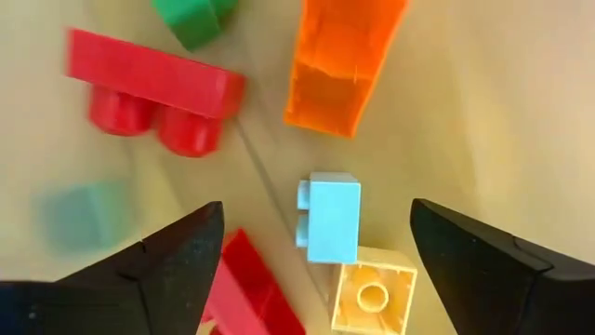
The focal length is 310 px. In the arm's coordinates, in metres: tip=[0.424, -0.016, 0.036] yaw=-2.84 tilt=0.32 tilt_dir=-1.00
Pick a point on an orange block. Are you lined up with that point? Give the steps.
Orange block: at (348, 28)
Going straight down, the gripper lands at: (324, 215)
Gap right in the picture ≈ 0.007 m
Gap up in the picture ≈ 0.066 m
Picture right, in the arm's axes = (cos(yaw), sin(yaw)) = (cos(-2.84), sin(-2.84)) = (-0.955, -0.297)
Picture up, in the arm's axes = (-sin(yaw), cos(yaw)) = (0.297, -0.955)
Move = gap right × picture right + gap up × picture up = 0.007 × (-0.955, -0.297) + 0.066 × (0.297, -0.955) = (0.013, -0.065) m
Target = tip + move = (0.424, -0.016) + (0.013, -0.065) = (0.437, -0.081) m
Length of the move = √(0.013² + (-0.065)²) = 0.066 m
Lined up (within 0.02 m)? 0.066 ≥ 0.02, so no
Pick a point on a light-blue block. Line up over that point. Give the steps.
Light-blue block: at (329, 194)
Going straight down, the gripper lands at: (324, 215)
Gap right in the picture ≈ 0.001 m
Gap up in the picture ≈ 0.008 m
Picture right, in the arm's axes = (cos(yaw), sin(yaw)) = (cos(-2.84), sin(-2.84)) = (-0.955, -0.297)
Picture up, in the arm's axes = (-sin(yaw), cos(yaw)) = (0.297, -0.955)
Move = gap right × picture right + gap up × picture up = 0.001 × (-0.955, -0.297) + 0.008 × (0.297, -0.955) = (0.001, -0.008) m
Target = tip + move = (0.424, -0.016) + (0.001, -0.008) = (0.425, -0.024) m
Length of the move = √(0.001² + (-0.008)²) = 0.008 m
Lined up before moving (within 0.02 m)? 0.008 < 0.02, so yes
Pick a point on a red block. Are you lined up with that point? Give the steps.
Red block: at (152, 84)
Going straight down, the gripper lands at: (324, 215)
Gap right in the picture ≈ -0.066 m
Gap up in the picture ≈ 0.049 m
Picture right, in the arm's axes = (cos(yaw), sin(yaw)) = (cos(-2.84), sin(-2.84)) = (-0.955, -0.297)
Picture up, in the arm's axes = (-sin(yaw), cos(yaw)) = (0.297, -0.955)
Move = gap right × picture right + gap up × picture up = -0.066 × (-0.955, -0.297) + 0.049 × (0.297, -0.955) = (0.078, -0.027) m
Target = tip + move = (0.424, -0.016) + (0.078, -0.027) = (0.502, -0.043) m
Length of the move = √(0.078² + (-0.027)²) = 0.083 m
Lined up (within 0.02 m)? 0.083 ≥ 0.02, so no
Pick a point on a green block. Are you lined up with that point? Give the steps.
Green block: at (195, 18)
Going straight down, the gripper lands at: (324, 215)
Gap right in the picture ≈ -0.051 m
Gap up in the picture ≈ 0.076 m
Picture right, in the arm's axes = (cos(yaw), sin(yaw)) = (cos(-2.84), sin(-2.84)) = (-0.955, -0.297)
Picture up, in the arm's axes = (-sin(yaw), cos(yaw)) = (0.297, -0.955)
Move = gap right × picture right + gap up × picture up = -0.051 × (-0.955, -0.297) + 0.076 × (0.297, -0.955) = (0.071, -0.057) m
Target = tip + move = (0.424, -0.016) + (0.071, -0.057) = (0.495, -0.073) m
Length of the move = √(0.071² + (-0.057)²) = 0.091 m
Lined up (within 0.02 m)? 0.091 ≥ 0.02, so no
